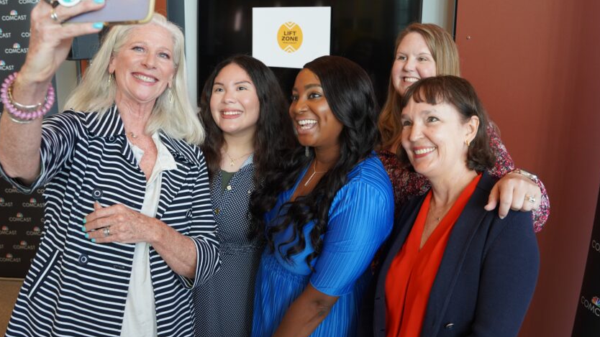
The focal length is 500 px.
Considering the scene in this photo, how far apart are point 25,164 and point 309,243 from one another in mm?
866

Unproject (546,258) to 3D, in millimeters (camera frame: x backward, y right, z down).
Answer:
(-3008, 1497, 546)

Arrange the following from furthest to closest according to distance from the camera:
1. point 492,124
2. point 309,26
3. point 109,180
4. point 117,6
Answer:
point 309,26, point 492,124, point 109,180, point 117,6

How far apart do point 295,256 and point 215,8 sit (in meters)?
3.23

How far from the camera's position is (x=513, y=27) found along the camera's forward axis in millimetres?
2954

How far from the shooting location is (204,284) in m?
1.96

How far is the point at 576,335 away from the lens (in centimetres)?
243

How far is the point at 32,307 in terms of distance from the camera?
4.96 feet

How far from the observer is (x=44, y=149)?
1.34 m

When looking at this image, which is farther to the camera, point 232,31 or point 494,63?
point 232,31

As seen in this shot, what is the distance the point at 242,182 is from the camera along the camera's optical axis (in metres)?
1.98

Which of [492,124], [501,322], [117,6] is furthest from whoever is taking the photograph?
[492,124]

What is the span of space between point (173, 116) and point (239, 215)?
1.50 ft

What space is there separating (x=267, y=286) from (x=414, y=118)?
827mm

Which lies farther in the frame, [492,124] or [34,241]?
[34,241]

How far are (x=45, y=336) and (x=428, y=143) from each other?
1284 millimetres

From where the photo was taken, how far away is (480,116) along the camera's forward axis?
58.3 inches

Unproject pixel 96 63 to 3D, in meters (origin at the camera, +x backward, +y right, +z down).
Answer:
(-1.72, -0.70, -0.36)

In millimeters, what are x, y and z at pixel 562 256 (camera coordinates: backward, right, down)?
(-2954, 1566, 524)

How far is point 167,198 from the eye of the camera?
5.21 ft

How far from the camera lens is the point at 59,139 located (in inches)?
55.8

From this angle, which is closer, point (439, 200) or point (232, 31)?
point (439, 200)

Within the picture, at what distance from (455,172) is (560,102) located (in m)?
1.78
